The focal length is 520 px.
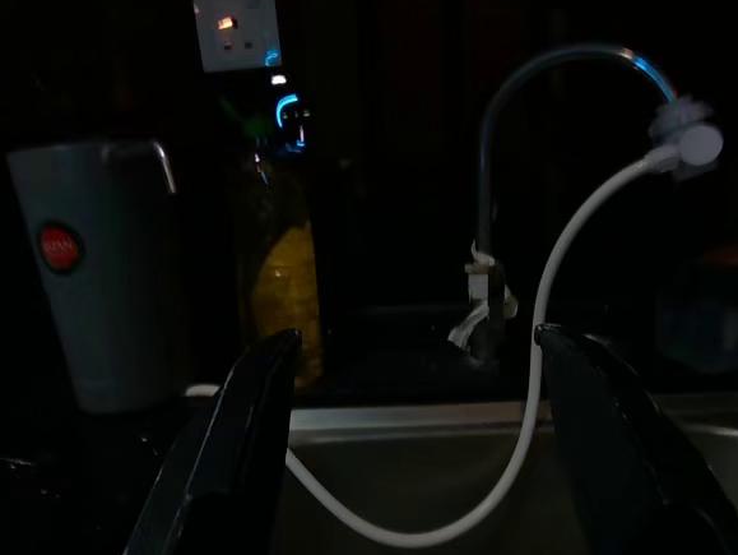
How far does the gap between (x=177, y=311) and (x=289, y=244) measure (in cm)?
12.1

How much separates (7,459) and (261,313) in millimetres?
231

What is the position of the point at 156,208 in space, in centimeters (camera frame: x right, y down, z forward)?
(-18.6, -6.0, 45.2)

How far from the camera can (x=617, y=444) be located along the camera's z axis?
75 mm

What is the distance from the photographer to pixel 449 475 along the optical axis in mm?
468

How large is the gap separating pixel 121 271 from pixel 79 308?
4.8 cm

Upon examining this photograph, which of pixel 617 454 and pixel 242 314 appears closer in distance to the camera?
pixel 617 454

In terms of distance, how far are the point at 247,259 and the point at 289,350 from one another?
41.9 centimetres

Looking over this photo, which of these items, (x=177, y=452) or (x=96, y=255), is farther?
(x=96, y=255)

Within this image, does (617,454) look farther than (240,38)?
No

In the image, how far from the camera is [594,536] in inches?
3.07

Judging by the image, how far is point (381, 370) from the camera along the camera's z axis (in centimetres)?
52.5

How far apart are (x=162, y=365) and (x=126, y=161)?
0.594ft

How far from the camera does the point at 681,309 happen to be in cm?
48.3

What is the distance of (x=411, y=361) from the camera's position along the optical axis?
535mm

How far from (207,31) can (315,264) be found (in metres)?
0.244

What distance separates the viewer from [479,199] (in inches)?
18.47

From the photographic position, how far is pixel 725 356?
466mm

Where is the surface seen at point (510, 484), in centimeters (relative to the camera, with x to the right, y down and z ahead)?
(12.2, 17.7, 44.2)

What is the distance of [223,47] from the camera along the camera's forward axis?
488 millimetres

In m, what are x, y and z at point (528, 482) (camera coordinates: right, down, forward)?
(0.142, 0.182, 0.457)
